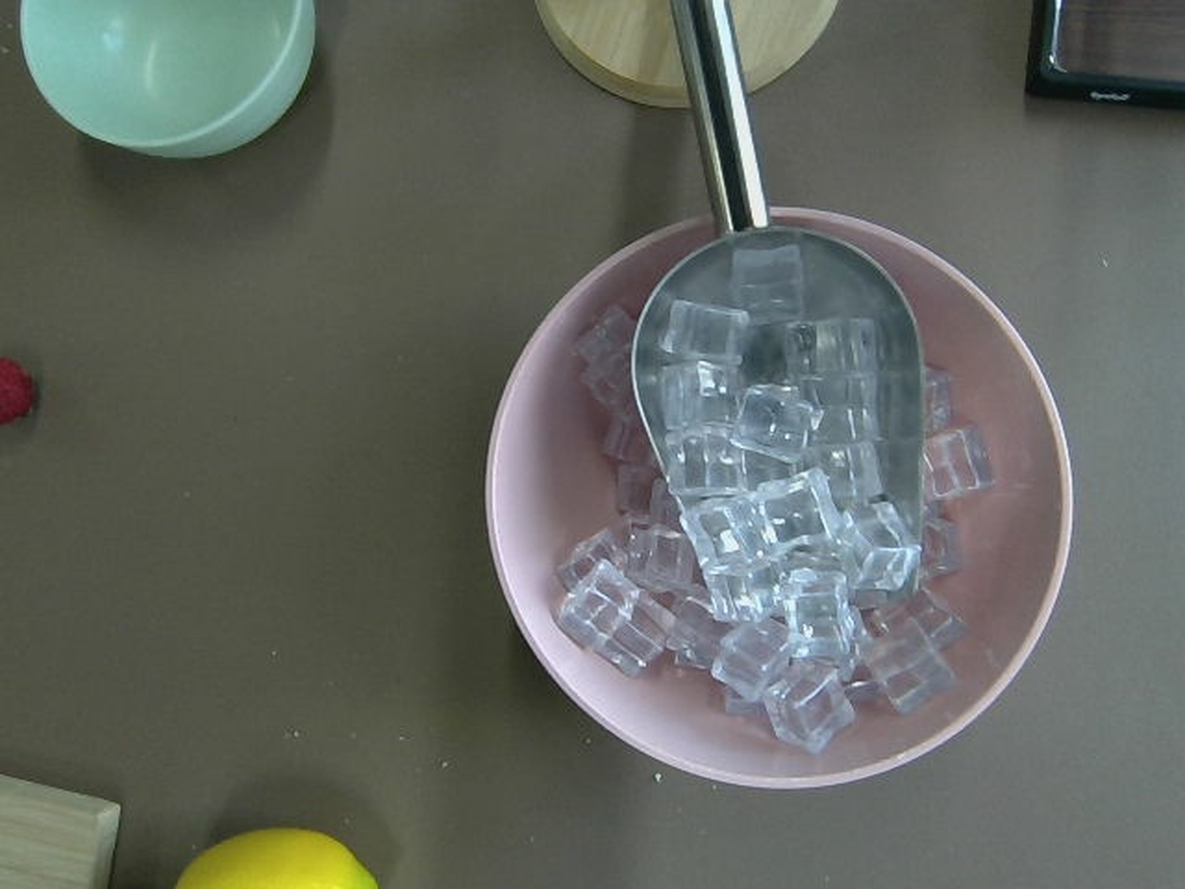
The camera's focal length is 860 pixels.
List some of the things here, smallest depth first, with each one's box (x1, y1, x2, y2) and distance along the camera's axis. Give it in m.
1. clear ice cube: [842, 502, 920, 593]; 0.295 m
2. clear ice cube: [752, 469, 841, 552]; 0.298 m
3. clear ice cube: [681, 496, 770, 567]; 0.305 m
4. clear ice cube: [731, 383, 822, 461]; 0.305 m
5. clear ice cube: [704, 559, 781, 622]; 0.305 m
6. clear ice cube: [785, 319, 879, 378]; 0.305 m
7. clear ice cube: [763, 661, 855, 754]; 0.307 m
8. clear ice cube: [730, 243, 805, 324]; 0.307 m
9. clear ice cube: [859, 619, 955, 713]; 0.308 m
10. clear ice cube: [667, 426, 742, 498]; 0.309 m
11. clear ice cube: [711, 619, 791, 700]; 0.309 m
12. clear ice cube: [659, 300, 750, 365]; 0.311 m
13. clear ice cube: [659, 361, 741, 430]; 0.311 m
14. clear ice cube: [922, 426, 994, 500]; 0.332 m
15. pink bowl: [487, 209, 1072, 787]; 0.348 m
16. light wooden block: [0, 776, 120, 889]; 0.401 m
17. round wooden board: [537, 0, 839, 107]; 0.404 m
18. red raspberry: [0, 357, 35, 424]; 0.416 m
19. light green bowl: [20, 0, 315, 157]; 0.430 m

